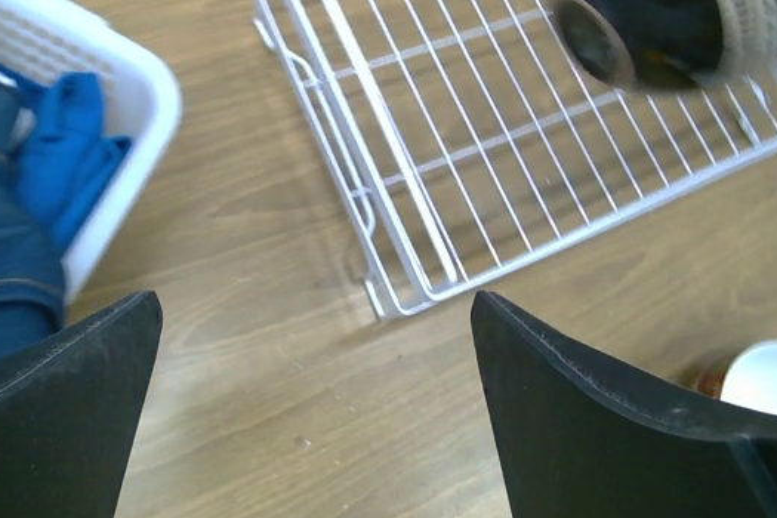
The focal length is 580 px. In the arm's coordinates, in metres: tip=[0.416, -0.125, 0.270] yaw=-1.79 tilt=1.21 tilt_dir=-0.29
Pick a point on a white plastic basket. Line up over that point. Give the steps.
White plastic basket: pixel (33, 31)
Spot straight below the gripper: (257, 380)
Error right in the image ≈ -0.140 m
Error up in the image ≈ 0.182 m
Image right, in the arm's axes = (cos(yaw), sin(yaw)) = (cos(-1.79), sin(-1.79)) = (-0.217, -0.976)
Image up, in the arm's axes = (-sin(yaw), cos(yaw)) = (0.976, -0.217)
Move = error right · image right + error up · image up = -0.140 · (-0.217, -0.976) + 0.182 · (0.976, -0.217) = (0.208, 0.097) m
New position = tip + move = (0.416, -0.125) + (0.208, 0.097) = (0.624, -0.028) m
Distance to move = √(0.208² + 0.097²) = 0.230 m
Already lined up (within 0.02 m)? 0.230 ≥ 0.02, so no
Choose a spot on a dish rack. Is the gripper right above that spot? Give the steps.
Dish rack: pixel (477, 154)
Spot straight below the gripper: (257, 380)
Error right in the image ≈ 0.167 m
Error up in the image ≈ 0.176 m
Image right, in the arm's axes = (cos(yaw), sin(yaw)) = (cos(-1.79), sin(-1.79)) = (-0.217, -0.976)
Image up, in the arm's axes = (-sin(yaw), cos(yaw)) = (0.976, -0.217)
Move = error right · image right + error up · image up = 0.167 · (-0.217, -0.976) + 0.176 · (0.976, -0.217) = (0.136, -0.201) m
New position = tip + move = (0.416, -0.125) + (0.136, -0.201) = (0.552, -0.326) m
Distance to move = √(0.136² + (-0.201)²) = 0.243 m
Lined up (within 0.02 m)? 0.243 ≥ 0.02, so no
